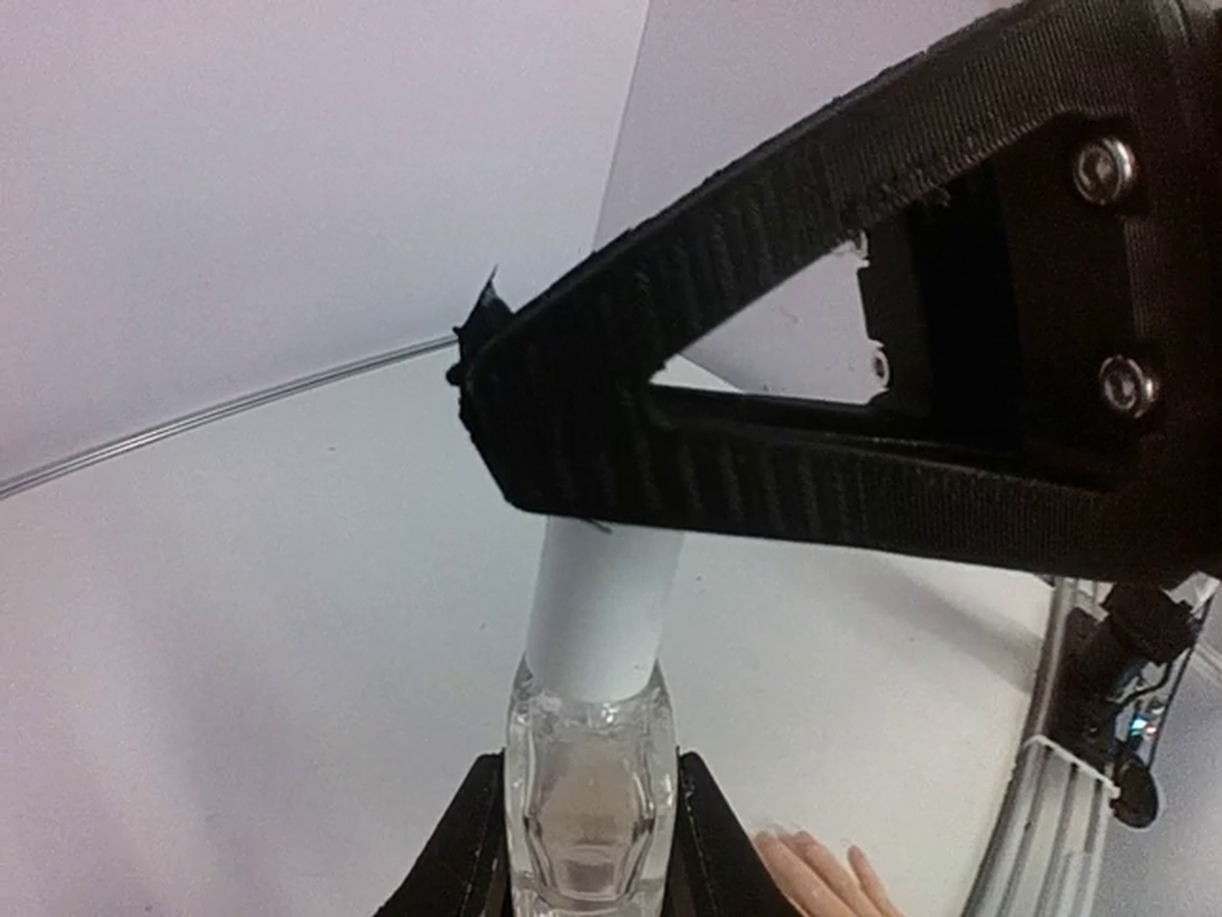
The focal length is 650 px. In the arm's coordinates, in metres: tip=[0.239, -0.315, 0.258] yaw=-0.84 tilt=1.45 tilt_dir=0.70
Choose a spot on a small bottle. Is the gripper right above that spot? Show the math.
Small bottle: pixel (592, 763)
Spot straight below the gripper: (597, 775)
Gap right in the image ≈ -0.006 m
Gap up in the image ≈ -0.010 m
Image right, in the arm's axes = (cos(yaw), sin(yaw)) = (cos(-0.84), sin(-0.84)) = (0.667, -0.745)
Image up, in the arm's axes = (-sin(yaw), cos(yaw)) = (0.745, 0.667)
Move = gap right × image right + gap up × image up = -0.006 × (0.667, -0.745) + (-0.010) × (0.745, 0.667) = (-0.011, -0.002) m
New position = tip + move = (0.239, -0.315) + (-0.011, -0.002) = (0.228, -0.317) m
Length of the move = √((-0.011)² + (-0.002)²) = 0.011 m
Lined up (within 0.02 m)? 0.011 < 0.02, so yes
